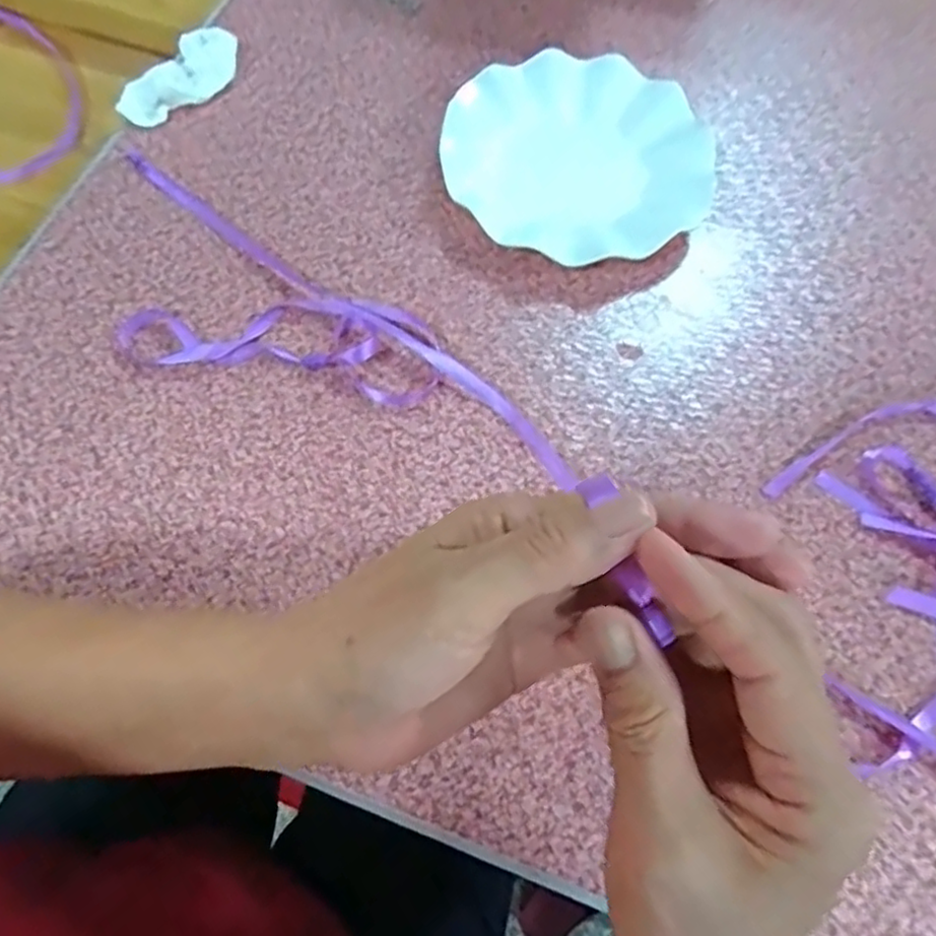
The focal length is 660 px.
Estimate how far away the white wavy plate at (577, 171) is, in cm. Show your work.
Endpoints: (439, 157), (716, 157)
Physical span ≈ 19.3 cm
Span in pixels = 716 - 439 = 277 px
Depth = focal length · physical span / span in pixels = 660 · 19.3 / 277 = 46.0 cm
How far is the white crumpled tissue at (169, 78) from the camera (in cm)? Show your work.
Endpoints: (131, 123), (233, 34)
Physical span ≈ 10.0 cm
Span in pixels = √((233 - 131)² + (123 - 34)²) = 135 px
Depth = focal length · physical span / span in pixels = 660 · 10.0 / 135 = 48.9 cm
